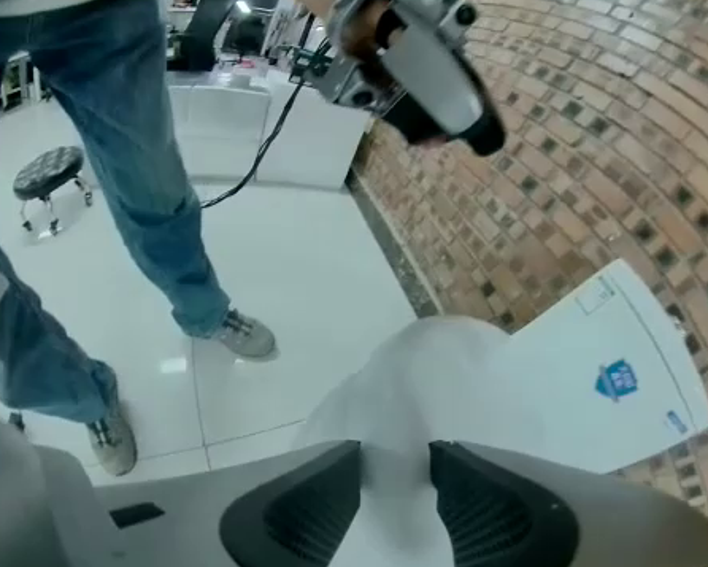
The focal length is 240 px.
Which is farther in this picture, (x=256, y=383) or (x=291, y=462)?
(x=256, y=383)

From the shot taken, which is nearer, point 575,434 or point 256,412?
point 575,434

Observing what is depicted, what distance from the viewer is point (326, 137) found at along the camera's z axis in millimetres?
1179

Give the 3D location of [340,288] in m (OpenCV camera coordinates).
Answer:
(-0.053, 0.018, 0.933)

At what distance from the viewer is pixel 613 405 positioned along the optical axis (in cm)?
22.1

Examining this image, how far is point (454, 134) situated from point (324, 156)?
1310 mm

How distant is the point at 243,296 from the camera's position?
0.768 m

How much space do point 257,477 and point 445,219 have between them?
35.81 inches

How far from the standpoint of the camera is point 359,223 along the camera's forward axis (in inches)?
51.01

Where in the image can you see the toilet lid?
(424, 378)

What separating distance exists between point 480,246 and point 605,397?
0.564 metres

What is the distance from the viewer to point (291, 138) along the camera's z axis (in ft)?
3.709

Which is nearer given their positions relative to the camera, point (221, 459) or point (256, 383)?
point (221, 459)

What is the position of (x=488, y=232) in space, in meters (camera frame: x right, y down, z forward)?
(0.414, -0.172, 0.678)

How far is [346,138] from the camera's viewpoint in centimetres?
122.6

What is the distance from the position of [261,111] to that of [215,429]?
1.214 metres

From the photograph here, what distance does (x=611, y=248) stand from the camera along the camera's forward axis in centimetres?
36.1

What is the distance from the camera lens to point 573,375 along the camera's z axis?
0.297 metres
